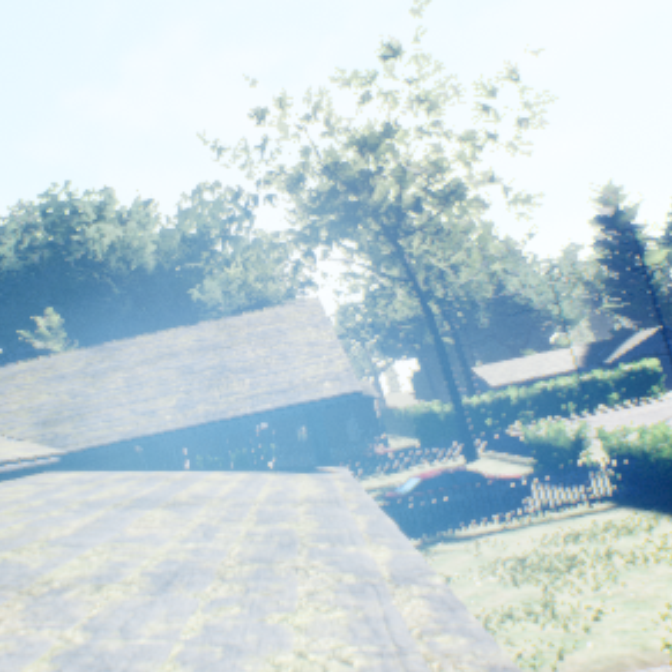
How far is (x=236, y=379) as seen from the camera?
39.1 ft

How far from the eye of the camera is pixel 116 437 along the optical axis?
10.4 meters

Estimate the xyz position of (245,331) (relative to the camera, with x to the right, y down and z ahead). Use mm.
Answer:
(-1896, -105, 14765)

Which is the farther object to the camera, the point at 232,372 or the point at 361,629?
the point at 232,372

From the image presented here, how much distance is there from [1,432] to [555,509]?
667 inches

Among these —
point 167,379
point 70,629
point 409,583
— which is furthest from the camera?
point 167,379

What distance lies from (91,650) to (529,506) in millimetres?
22203

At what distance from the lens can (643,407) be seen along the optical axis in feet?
186

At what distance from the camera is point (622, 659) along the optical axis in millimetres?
11501

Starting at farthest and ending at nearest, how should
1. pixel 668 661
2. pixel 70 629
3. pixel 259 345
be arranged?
pixel 259 345 → pixel 668 661 → pixel 70 629

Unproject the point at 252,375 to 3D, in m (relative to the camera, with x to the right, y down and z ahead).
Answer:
(-1.42, 0.63, 12.00)

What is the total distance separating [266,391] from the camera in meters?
11.1

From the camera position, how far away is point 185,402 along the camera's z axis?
37.0 feet

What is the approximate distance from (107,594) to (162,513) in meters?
2.56

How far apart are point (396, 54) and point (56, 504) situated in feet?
111

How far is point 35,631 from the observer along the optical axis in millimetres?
2428

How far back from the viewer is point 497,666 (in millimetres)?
2231

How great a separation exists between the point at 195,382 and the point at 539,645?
6.94 m

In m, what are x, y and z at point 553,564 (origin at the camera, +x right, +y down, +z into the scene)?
(4.57, 4.94, 17.14)

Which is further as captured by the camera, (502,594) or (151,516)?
(502,594)

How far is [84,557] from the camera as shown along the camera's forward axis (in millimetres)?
3727

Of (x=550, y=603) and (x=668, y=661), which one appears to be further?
(x=550, y=603)

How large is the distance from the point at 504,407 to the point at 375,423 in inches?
599
